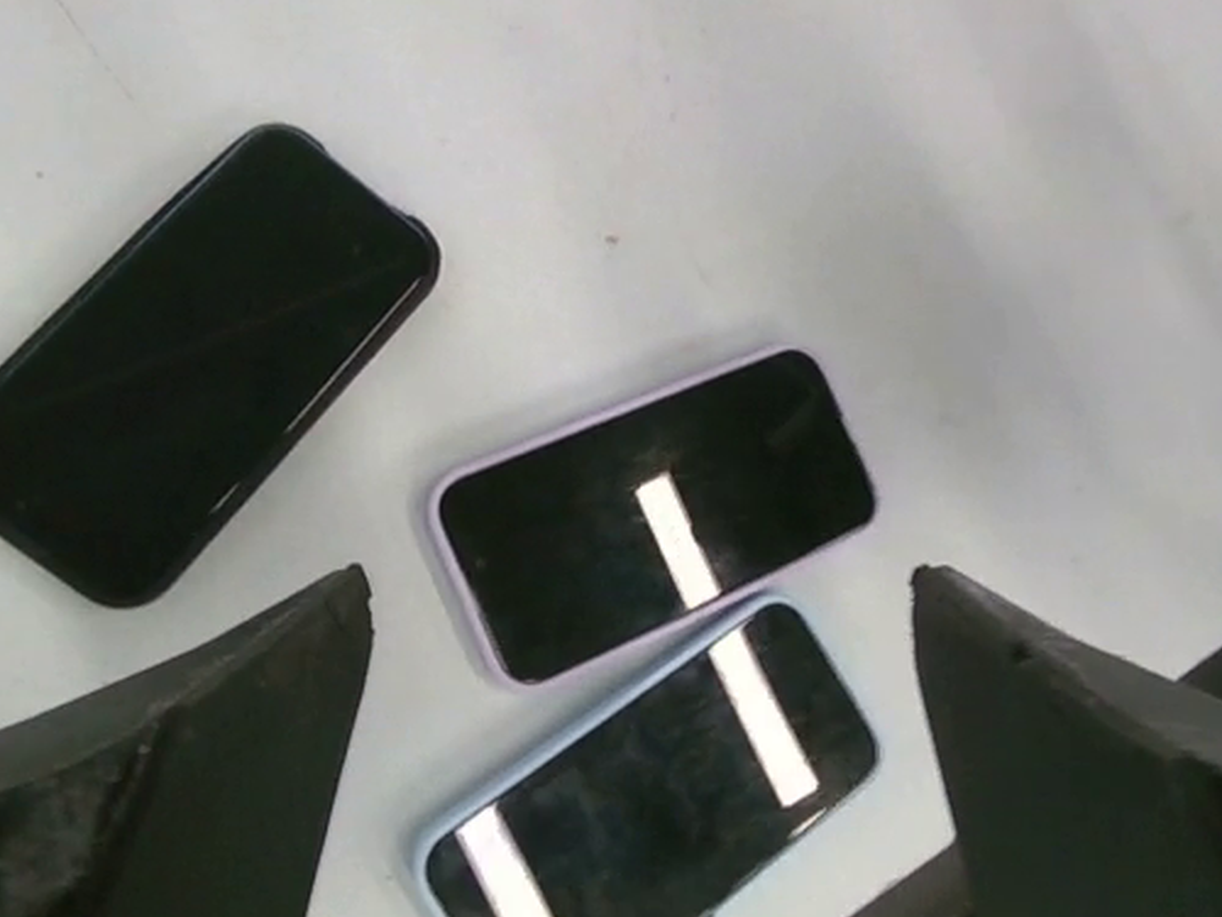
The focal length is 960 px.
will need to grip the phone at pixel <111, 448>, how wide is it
7.3 cm
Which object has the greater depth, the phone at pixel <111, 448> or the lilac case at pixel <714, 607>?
The lilac case
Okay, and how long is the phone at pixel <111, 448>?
14.4 cm
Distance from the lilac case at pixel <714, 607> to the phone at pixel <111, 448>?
18.8 cm
